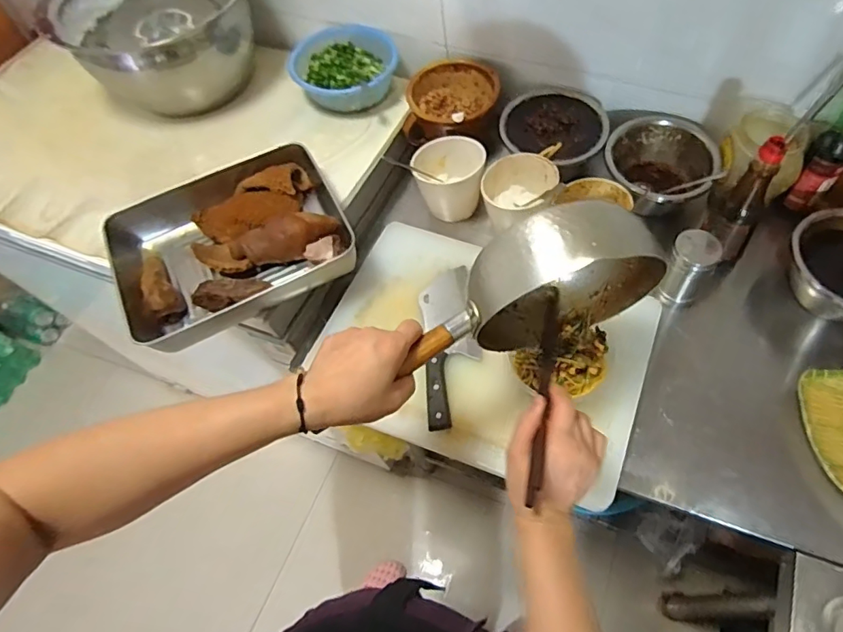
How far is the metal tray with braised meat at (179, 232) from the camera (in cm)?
73.9
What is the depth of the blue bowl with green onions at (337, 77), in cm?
92.6
